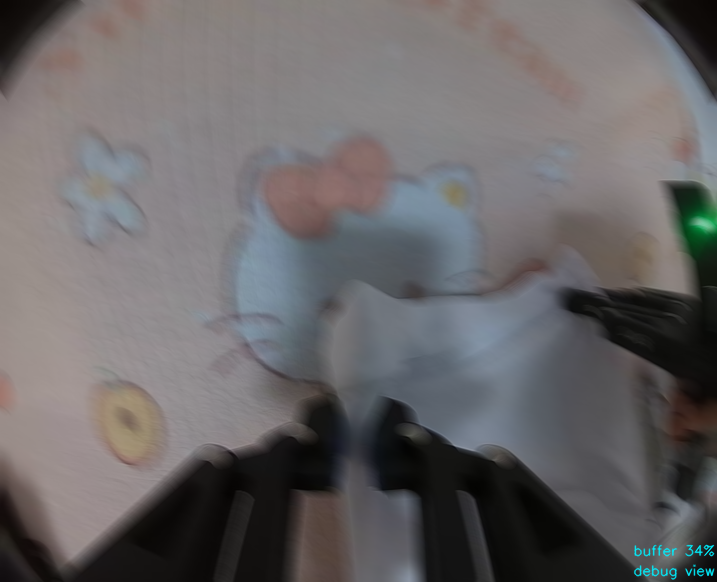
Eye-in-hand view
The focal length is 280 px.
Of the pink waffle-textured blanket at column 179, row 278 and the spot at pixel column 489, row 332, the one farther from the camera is the spot at pixel column 489, row 332.
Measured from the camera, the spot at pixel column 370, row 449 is 4 in away.
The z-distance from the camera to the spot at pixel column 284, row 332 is 6 in.
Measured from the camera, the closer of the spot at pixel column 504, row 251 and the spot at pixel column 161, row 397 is the spot at pixel column 161, row 397.
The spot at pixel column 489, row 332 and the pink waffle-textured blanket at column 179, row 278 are 7 in apart.
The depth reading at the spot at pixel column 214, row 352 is 5 in.
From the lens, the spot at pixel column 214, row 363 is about 5 in away.
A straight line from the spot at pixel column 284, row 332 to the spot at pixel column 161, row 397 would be 4 in long.
